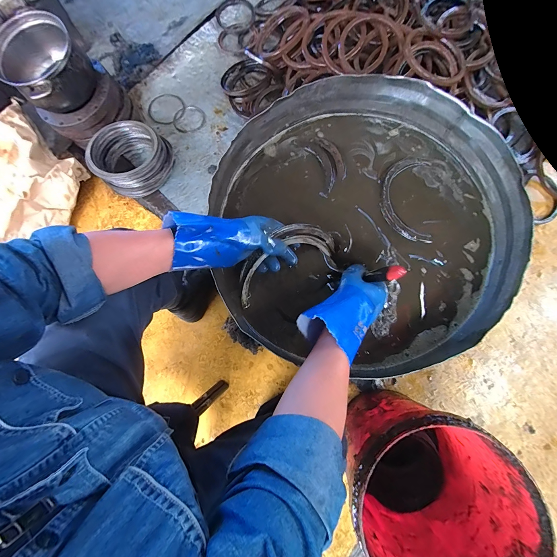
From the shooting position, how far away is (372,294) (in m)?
0.429

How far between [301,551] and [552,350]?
971 mm

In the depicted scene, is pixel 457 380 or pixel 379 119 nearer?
pixel 379 119

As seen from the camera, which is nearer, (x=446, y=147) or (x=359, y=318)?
(x=359, y=318)

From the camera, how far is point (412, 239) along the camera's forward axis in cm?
53.1

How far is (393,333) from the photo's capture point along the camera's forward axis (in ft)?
1.623

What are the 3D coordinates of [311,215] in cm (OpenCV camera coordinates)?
(7.1, -13.5, 55.4)

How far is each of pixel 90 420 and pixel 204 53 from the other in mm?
1277

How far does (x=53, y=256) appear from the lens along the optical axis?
288 millimetres

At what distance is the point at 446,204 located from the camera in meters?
0.544

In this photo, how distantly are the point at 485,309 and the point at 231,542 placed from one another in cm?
51.4

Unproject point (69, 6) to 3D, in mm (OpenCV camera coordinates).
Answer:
(-946, -1227, 1172)

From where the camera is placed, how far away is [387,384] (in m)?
0.751

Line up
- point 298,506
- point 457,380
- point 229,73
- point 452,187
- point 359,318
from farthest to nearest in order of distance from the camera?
point 229,73 → point 457,380 → point 452,187 → point 359,318 → point 298,506

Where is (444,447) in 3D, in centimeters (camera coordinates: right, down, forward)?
(42.9, 43.5, 66.9)

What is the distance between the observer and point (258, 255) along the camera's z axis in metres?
0.475

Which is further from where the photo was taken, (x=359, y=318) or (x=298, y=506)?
(x=359, y=318)

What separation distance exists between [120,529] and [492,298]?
59.0 cm

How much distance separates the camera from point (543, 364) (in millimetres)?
758

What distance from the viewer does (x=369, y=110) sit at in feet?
1.907

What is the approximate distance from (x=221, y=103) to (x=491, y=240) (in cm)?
97.2

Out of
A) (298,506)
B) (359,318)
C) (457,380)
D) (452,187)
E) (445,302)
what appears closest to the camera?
(298,506)

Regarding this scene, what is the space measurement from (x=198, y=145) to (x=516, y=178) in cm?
90.5
